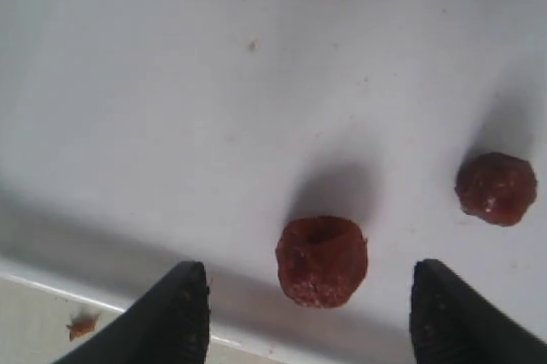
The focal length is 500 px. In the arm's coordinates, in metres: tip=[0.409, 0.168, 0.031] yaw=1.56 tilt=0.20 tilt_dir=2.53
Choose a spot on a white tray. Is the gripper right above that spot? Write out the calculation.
White tray: at (192, 92)
Spot straight below the gripper: (299, 256)
Gap right in the image ~ -0.032 m
Gap up in the image ~ 0.046 m
Image right, in the arm's axes = (cos(yaw), sin(yaw)) = (cos(1.56), sin(1.56)) = (0.011, 1.000)
Image up, in the arm's axes = (-sin(yaw), cos(yaw)) = (-1.000, 0.011)
Move = gap right * image right + gap up * image up = -0.032 * (0.011, 1.000) + 0.046 * (-1.000, 0.011) = (-0.046, -0.031) m
Goal = tip + move = (0.409, 0.168) + (-0.046, -0.031) = (0.363, 0.137) m
Length of the move = sqrt((-0.046)**2 + (-0.031)**2) = 0.055 m
Lined up (within 0.02 m)? 0.055 >= 0.02, so no
